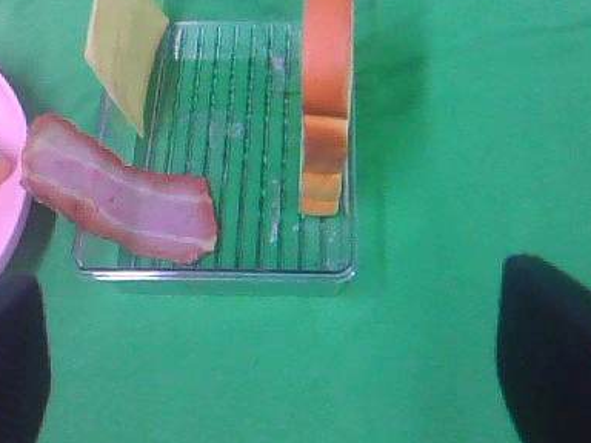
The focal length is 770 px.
* **L/R of the strip near (159, 216) w.r.t. gripper:** left
* **the strip near (159, 216) forward distance from tips along the approach axis:** 245 millimetres
* **TCP to the tray near (223, 94) along tool axis:** 321 millimetres
* **the tray near (223, 94) lateral position vs fingertips:** 14 millimetres left
